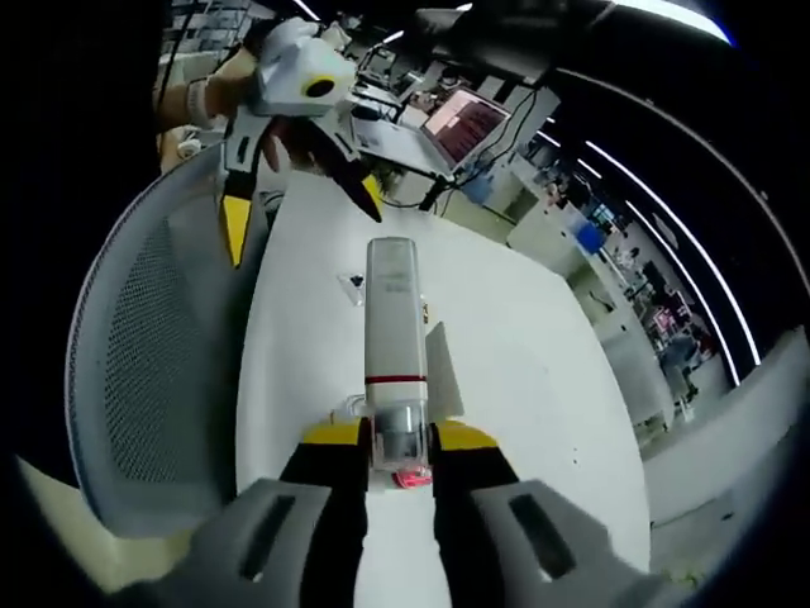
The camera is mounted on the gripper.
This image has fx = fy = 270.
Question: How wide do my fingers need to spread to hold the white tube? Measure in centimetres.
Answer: 2.8 centimetres

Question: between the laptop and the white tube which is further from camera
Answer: the laptop

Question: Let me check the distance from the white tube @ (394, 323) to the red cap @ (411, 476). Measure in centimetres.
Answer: Around 10.8 centimetres.

